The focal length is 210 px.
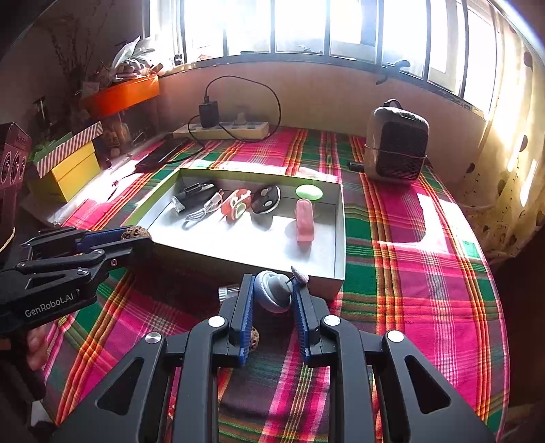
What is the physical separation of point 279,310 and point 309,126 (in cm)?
55.2

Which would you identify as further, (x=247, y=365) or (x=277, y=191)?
(x=277, y=191)

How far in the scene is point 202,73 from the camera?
0.472 m

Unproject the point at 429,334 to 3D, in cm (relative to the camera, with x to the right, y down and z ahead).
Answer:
(15.6, 10.4, 14.3)

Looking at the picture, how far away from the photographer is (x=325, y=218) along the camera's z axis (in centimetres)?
26.1

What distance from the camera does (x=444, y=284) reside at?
7.10 inches

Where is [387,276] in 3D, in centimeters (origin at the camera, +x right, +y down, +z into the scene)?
(12.5, 5.2, 19.7)

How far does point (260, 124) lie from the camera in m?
0.489

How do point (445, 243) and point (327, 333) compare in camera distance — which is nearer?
point (327, 333)

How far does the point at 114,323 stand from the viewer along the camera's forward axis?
0.155m

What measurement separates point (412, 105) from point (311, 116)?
295 millimetres

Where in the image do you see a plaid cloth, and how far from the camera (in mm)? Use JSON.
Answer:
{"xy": [408, 238], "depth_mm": 236}

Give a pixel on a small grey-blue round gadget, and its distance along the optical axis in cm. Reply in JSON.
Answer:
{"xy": [272, 294], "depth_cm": 10.8}

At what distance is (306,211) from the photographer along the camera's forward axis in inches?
9.07

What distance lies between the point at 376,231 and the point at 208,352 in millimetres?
246

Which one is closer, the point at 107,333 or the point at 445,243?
the point at 107,333

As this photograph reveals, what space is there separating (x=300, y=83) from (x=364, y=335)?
0.573 meters

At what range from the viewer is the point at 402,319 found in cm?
16.0

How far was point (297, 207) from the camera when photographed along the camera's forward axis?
234 millimetres
